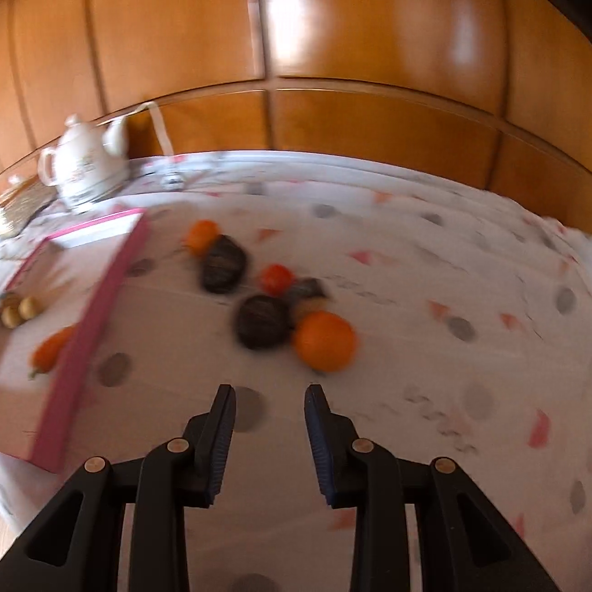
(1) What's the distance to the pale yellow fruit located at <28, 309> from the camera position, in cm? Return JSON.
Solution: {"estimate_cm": 21.9}
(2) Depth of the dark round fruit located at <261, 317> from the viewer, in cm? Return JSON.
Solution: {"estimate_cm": 19.2}
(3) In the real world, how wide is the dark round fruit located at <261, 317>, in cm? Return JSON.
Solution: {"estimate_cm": 3.7}
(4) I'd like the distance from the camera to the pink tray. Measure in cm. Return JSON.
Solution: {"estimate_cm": 27.7}
